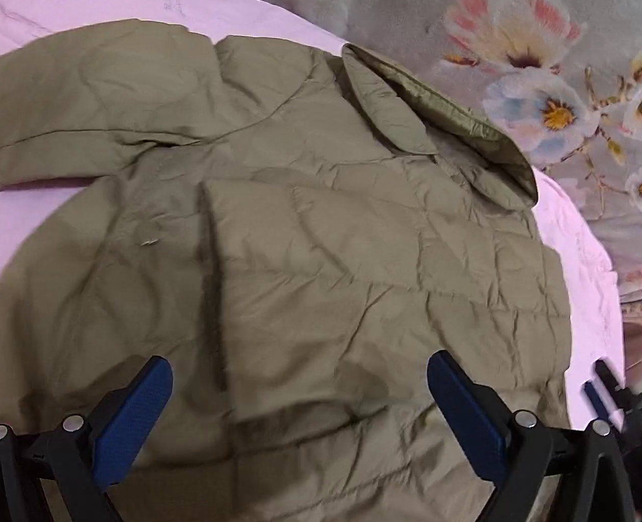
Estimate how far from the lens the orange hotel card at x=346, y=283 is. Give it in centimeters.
This image doesn't seem to have an orange hotel card in it.

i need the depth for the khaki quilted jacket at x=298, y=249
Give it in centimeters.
~15.8cm

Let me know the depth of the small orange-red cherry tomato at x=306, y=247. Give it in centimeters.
I don't see a small orange-red cherry tomato.

